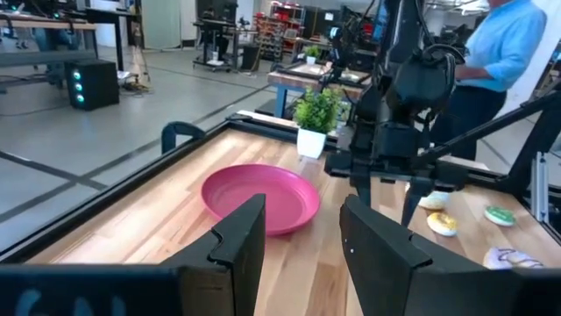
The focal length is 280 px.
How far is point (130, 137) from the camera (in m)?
2.857
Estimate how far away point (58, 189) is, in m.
1.929
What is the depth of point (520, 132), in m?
3.946
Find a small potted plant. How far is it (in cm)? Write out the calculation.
Location: (316, 113)
Edges: (308, 156), (320, 93)
Apparent size = √((320 − 308)² + (156 − 93)²) = 64 px
Actual size ≈ 15.4 cm
Depth = focal length × actual size / apparent size = 280 × 15.4 / 64 = 67.4 cm
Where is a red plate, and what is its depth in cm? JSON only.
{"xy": [240, 181], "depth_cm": 53.5}
